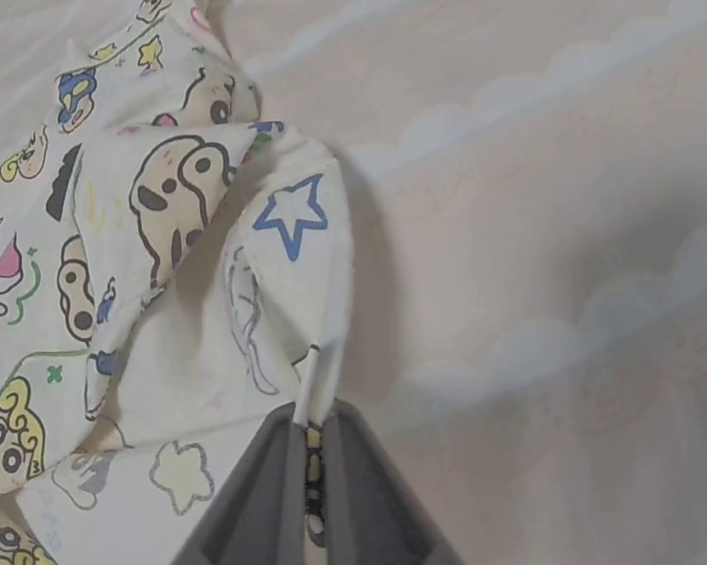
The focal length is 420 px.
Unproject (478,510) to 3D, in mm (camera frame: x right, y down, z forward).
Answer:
(33, 60, 107)

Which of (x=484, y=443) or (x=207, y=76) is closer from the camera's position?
(x=484, y=443)

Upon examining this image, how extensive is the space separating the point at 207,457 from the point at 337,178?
89mm

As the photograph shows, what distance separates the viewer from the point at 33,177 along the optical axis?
0.208 metres

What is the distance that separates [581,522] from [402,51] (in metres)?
0.166

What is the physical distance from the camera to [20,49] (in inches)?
12.62

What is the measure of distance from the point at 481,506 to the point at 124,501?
0.346 feet

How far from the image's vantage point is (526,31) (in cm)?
13.7

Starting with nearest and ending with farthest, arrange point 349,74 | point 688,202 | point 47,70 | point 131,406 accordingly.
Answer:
1. point 688,202
2. point 131,406
3. point 349,74
4. point 47,70

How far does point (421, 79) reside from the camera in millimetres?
146

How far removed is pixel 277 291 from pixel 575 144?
0.101m

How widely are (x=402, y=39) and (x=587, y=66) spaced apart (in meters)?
0.073

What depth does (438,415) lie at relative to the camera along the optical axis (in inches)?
4.60

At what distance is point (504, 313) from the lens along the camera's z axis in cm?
11.8

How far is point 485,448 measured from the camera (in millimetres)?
111

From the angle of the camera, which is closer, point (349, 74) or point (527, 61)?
point (527, 61)

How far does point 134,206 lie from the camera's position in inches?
4.53

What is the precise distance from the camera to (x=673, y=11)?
0.389 feet

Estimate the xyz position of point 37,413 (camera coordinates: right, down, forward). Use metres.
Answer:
(-0.118, 0.056, 0.137)

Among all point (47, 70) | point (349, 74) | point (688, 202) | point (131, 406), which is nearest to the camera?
point (688, 202)

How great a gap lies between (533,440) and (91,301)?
155 mm

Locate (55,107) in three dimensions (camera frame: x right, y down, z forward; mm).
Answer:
(-194, -106, 218)

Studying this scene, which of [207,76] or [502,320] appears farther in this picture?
[207,76]
